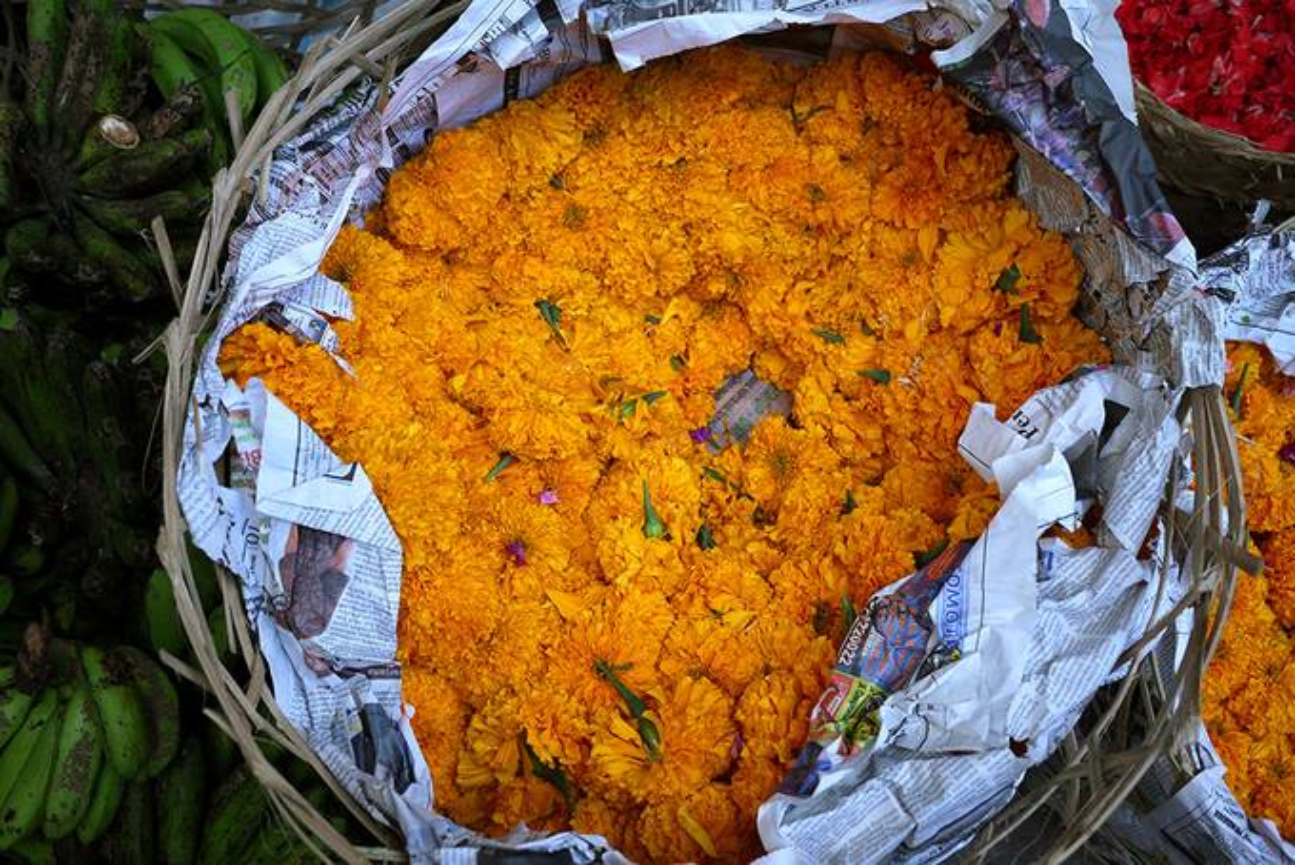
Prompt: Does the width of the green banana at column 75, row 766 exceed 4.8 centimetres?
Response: No

